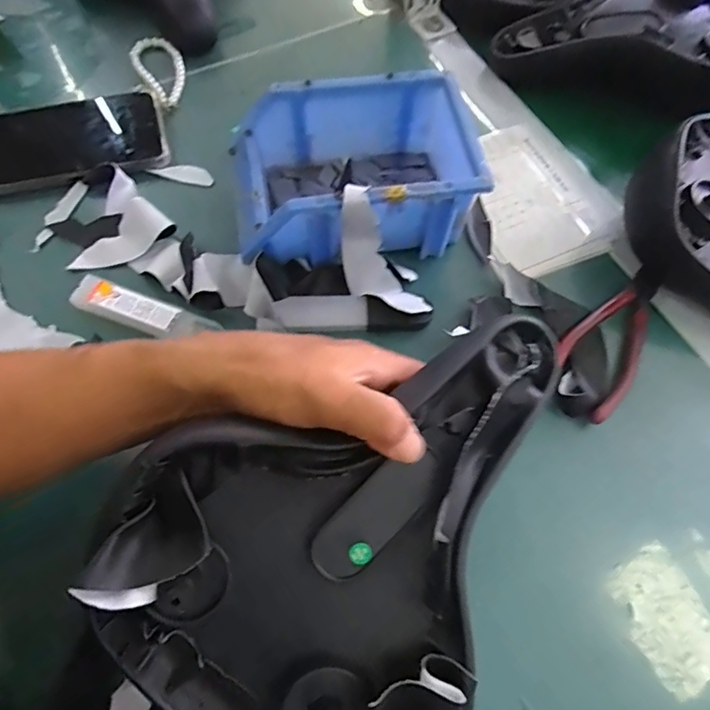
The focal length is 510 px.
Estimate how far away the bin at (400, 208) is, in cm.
38.9
